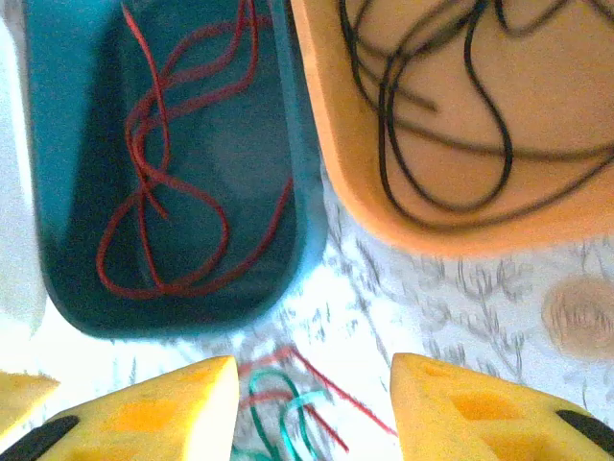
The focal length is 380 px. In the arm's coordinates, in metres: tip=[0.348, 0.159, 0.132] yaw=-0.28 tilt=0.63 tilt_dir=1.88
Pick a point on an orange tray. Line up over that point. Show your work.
Orange tray: pixel (542, 120)
Where the gripper would land: (394, 310)
Gap right in the image ~ 0.073 m
Gap up in the image ~ 0.092 m
Image right, in the arm's axes = (cos(yaw), sin(yaw)) = (cos(-0.28), sin(-0.28)) = (0.961, -0.276)
Image up, in the arm's axes = (-sin(yaw), cos(yaw)) = (0.276, 0.961)
Move = gap right * image right + gap up * image up = 0.073 * (0.961, -0.276) + 0.092 * (0.276, 0.961) = (0.096, 0.068) m
New position = tip + move = (0.348, 0.159) + (0.096, 0.068) = (0.444, 0.227) m
Distance to move = sqrt(0.096**2 + 0.068**2) = 0.118 m
Lined up before the move (within 0.02 m)? 0.118 >= 0.02, so no
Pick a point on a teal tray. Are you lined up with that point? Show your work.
Teal tray: pixel (240, 148)
Where the gripper would land: (394, 310)
Gap right in the image ~ -0.092 m
Gap up in the image ~ 0.098 m
Image right, in the arm's axes = (cos(yaw), sin(yaw)) = (cos(-0.28), sin(-0.28)) = (0.961, -0.276)
Image up, in the arm's axes = (-sin(yaw), cos(yaw)) = (0.276, 0.961)
Move = gap right * image right + gap up * image up = -0.092 * (0.961, -0.276) + 0.098 * (0.276, 0.961) = (-0.061, 0.120) m
New position = tip + move = (0.348, 0.159) + (-0.061, 0.120) = (0.287, 0.279) m
Distance to move = sqrt((-0.061)**2 + 0.120**2) = 0.135 m
Lined up (within 0.02 m)? 0.135 >= 0.02, so no
